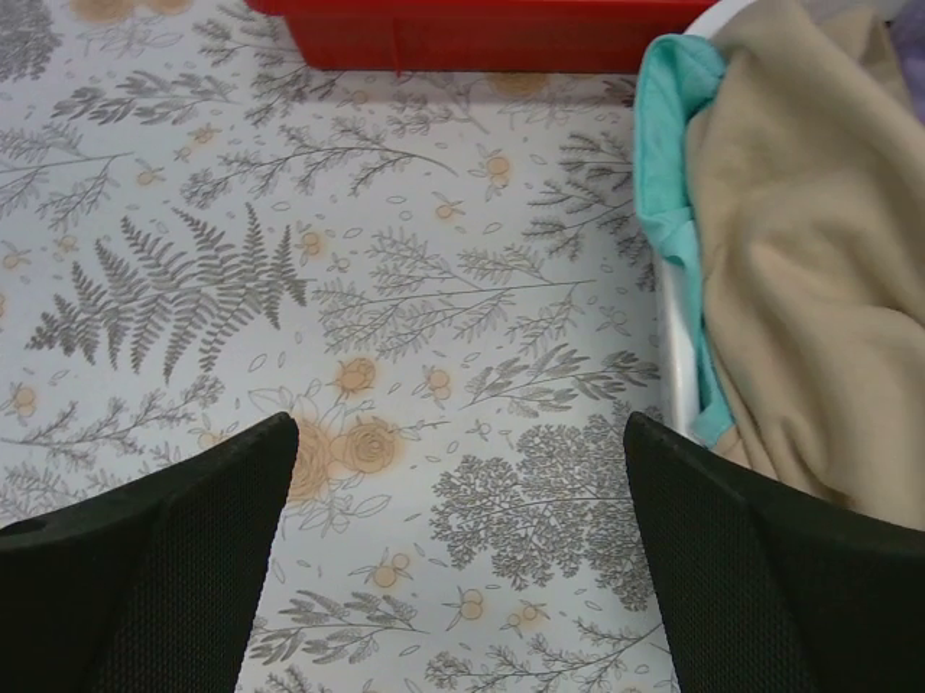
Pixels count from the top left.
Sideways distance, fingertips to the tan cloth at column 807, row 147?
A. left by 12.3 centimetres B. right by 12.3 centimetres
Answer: B.
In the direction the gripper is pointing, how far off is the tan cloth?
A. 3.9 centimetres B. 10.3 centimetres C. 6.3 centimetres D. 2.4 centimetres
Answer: B.
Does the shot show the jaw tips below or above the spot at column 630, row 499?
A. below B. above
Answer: B.
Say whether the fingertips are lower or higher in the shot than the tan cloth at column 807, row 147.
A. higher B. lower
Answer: B.
